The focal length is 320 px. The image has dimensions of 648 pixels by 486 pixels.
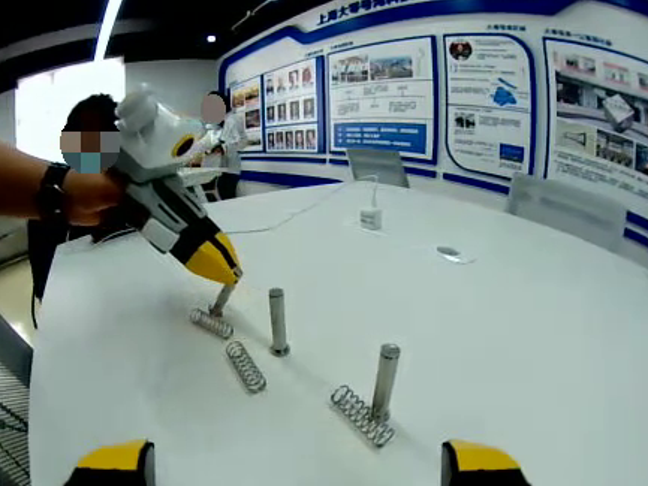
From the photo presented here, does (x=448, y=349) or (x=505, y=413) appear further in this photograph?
(x=448, y=349)

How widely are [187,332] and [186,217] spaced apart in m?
0.11

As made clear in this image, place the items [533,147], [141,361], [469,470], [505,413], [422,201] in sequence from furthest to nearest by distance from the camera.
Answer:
[533,147] > [422,201] > [141,361] > [505,413] > [469,470]

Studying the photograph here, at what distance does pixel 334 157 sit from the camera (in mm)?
3044

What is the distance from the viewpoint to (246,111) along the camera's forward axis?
401.1 centimetres

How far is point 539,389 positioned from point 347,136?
287.3cm

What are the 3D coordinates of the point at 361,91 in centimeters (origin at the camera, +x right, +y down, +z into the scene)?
(34.8, -136.4, 259.1)

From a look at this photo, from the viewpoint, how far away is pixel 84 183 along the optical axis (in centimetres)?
21.8

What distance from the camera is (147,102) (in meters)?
0.21

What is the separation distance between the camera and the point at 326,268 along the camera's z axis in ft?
1.41

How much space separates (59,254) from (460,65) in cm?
244.0

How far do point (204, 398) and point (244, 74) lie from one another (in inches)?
179.08

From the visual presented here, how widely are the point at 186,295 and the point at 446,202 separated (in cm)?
86.9

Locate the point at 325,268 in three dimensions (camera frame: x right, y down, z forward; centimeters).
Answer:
(0.2, 3.5, 43.1)

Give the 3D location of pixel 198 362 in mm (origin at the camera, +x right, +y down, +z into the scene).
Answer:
(-105, 98, 234)

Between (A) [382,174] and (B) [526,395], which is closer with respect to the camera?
(B) [526,395]

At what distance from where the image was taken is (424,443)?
0.16 metres

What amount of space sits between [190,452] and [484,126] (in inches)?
91.02

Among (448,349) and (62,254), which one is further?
(62,254)

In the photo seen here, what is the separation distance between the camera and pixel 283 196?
0.97 meters

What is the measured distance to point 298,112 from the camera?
128.71 inches

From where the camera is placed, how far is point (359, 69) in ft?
8.31

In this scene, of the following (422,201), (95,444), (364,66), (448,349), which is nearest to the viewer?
(95,444)
